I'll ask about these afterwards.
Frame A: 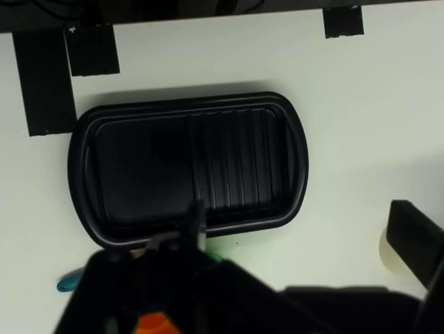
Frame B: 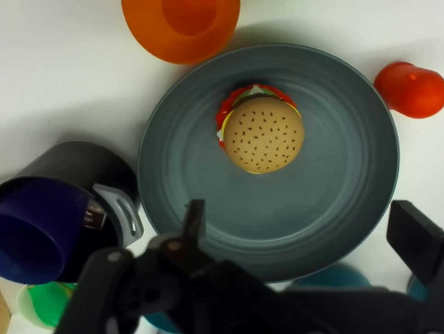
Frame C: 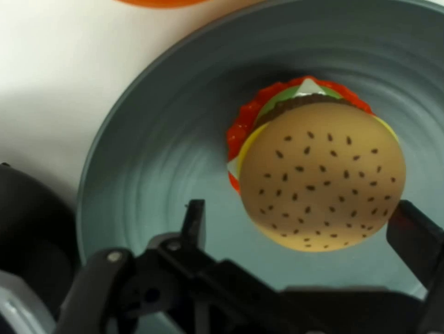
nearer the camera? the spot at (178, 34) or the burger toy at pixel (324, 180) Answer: The burger toy at pixel (324, 180), I think.
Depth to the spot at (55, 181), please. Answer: It's about 8.2 in away.
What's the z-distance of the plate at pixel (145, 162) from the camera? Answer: 7.3 in from the camera.
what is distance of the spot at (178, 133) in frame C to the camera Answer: The camera is 7.2 in from the spot at (178, 133) in frame C.
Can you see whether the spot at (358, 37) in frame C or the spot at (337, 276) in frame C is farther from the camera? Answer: The spot at (337, 276) in frame C, by depth.
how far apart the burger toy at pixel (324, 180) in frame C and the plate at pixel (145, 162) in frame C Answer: It comes to 3.9 in.
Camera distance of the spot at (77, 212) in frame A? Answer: It's about 14.2 in away.
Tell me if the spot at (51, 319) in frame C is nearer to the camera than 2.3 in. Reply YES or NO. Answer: NO
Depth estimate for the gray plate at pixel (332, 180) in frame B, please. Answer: It's about 14.2 in away.
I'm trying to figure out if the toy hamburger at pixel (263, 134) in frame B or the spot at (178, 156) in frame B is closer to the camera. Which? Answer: The toy hamburger at pixel (263, 134) in frame B is closest.
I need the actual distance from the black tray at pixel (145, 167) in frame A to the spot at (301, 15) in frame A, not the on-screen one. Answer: Looks like 9.8 in.
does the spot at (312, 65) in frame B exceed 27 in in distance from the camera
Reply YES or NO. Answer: NO
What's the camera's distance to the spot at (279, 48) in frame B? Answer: Depth: 11.1 in.
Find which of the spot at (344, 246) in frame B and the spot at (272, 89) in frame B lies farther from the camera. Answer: It would be the spot at (344, 246) in frame B.
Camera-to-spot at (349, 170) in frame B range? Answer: That's 13.9 in.
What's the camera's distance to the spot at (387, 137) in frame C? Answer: Estimated at 5.0 in.
